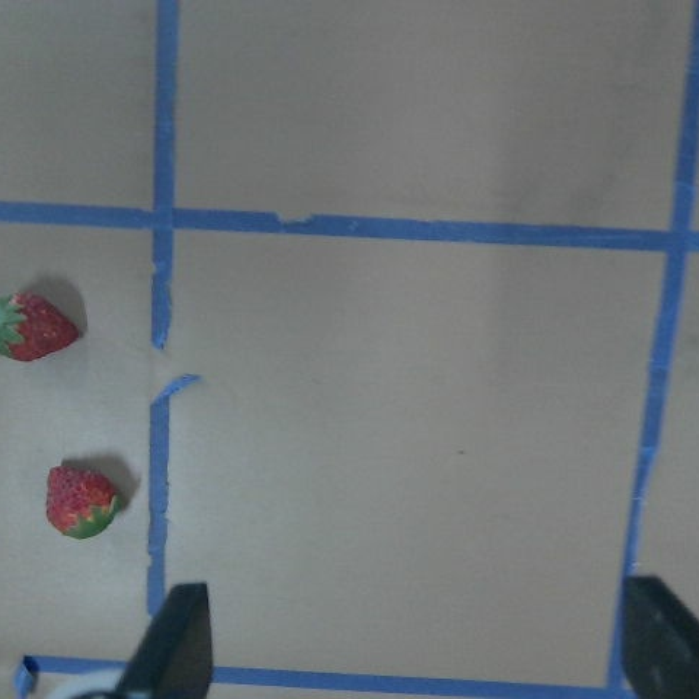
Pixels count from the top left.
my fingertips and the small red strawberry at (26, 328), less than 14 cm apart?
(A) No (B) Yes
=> A
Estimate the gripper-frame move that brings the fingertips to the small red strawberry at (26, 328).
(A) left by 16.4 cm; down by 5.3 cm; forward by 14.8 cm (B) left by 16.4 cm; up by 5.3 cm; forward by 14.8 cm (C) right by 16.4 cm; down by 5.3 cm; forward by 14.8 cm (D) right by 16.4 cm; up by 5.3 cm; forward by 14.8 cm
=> B
